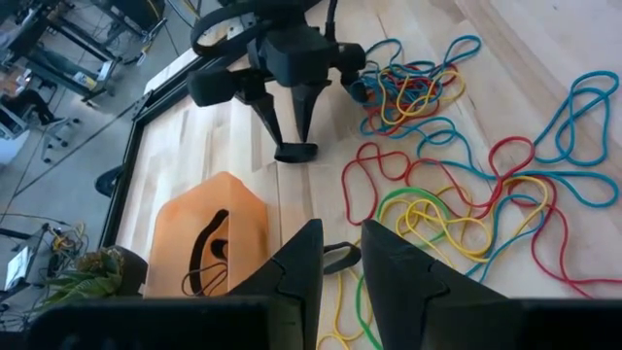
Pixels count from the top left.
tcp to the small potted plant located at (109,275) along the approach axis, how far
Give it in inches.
Roughly 8 in.
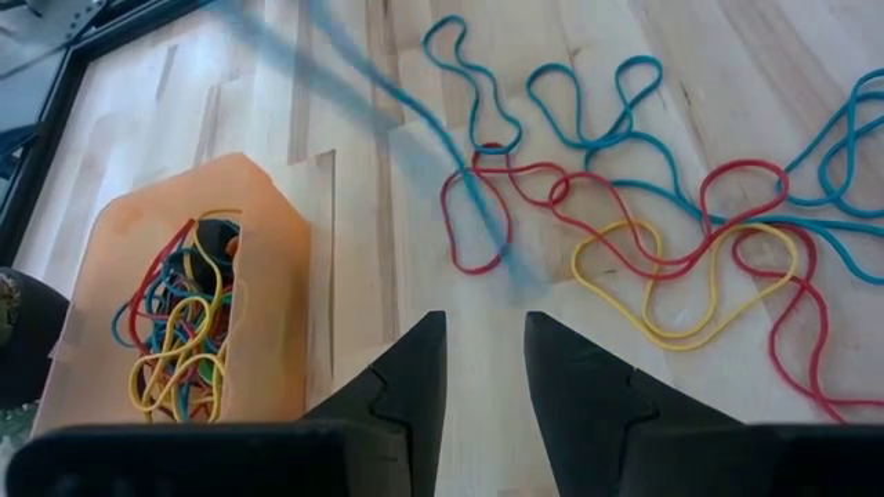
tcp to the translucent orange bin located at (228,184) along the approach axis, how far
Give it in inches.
Roughly 7 in.
